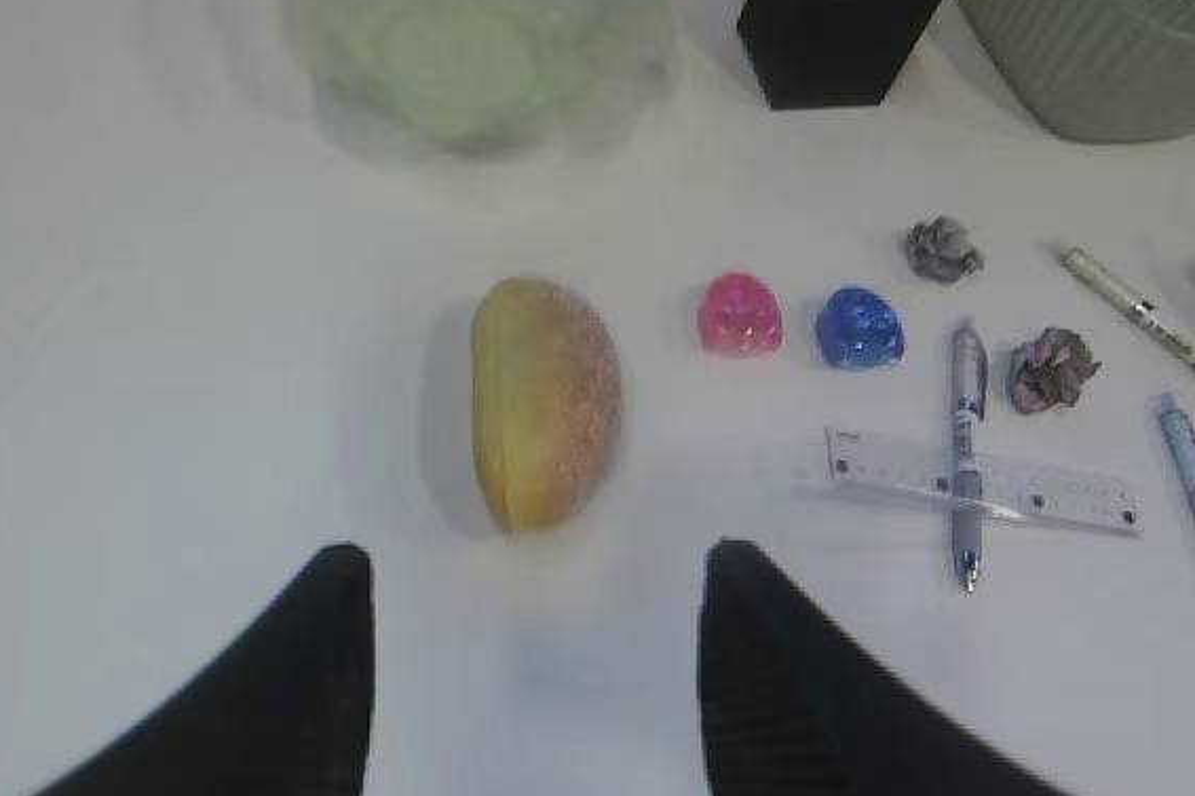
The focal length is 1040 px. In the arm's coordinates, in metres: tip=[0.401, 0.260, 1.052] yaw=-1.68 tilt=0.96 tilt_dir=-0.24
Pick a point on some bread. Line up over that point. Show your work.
Bread: at (545, 402)
Going straight down, the gripper lands: below the picture
Error right in the picture ≈ 0.049 m
Error up in the picture ≈ 0.161 m
Picture right, in the arm's axes = (cos(yaw), sin(yaw)) = (cos(-1.68), sin(-1.68)) = (-0.109, -0.994)
Picture up, in the arm's axes = (-sin(yaw), cos(yaw)) = (0.994, -0.109)
Move = error right × picture right + error up × picture up = 0.049 × (-0.109, -0.994) + 0.161 × (0.994, -0.109) = (0.155, -0.066) m
Goal = tip + move = (0.401, 0.260) + (0.155, -0.066) = (0.556, 0.194) m
Length of the move = √(0.155² + (-0.066)²) = 0.168 m
Lined up before moving (within 0.02 m)? 0.168 ≥ 0.02, so no
